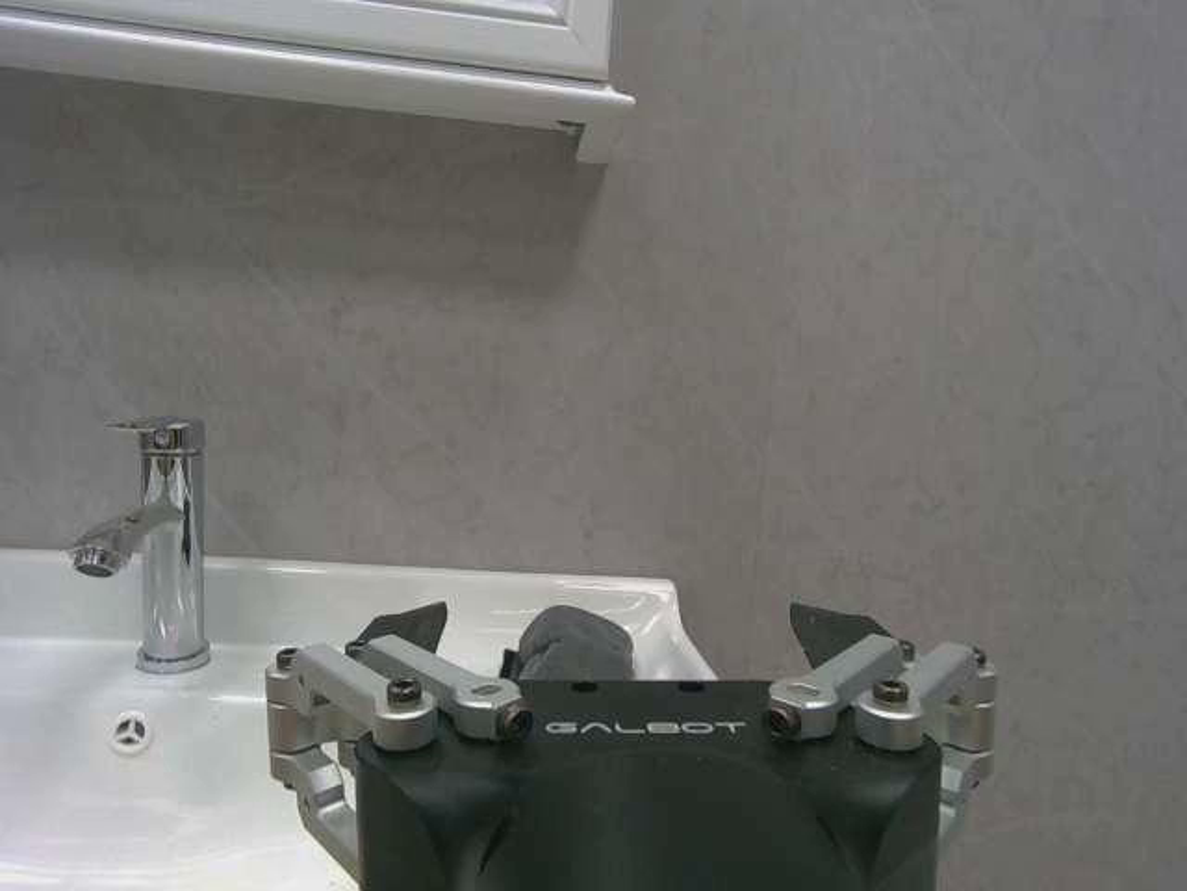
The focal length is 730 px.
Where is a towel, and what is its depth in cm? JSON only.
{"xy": [577, 645], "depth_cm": 51.0}
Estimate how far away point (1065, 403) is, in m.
0.698
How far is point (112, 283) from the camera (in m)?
0.598
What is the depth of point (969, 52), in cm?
66.2
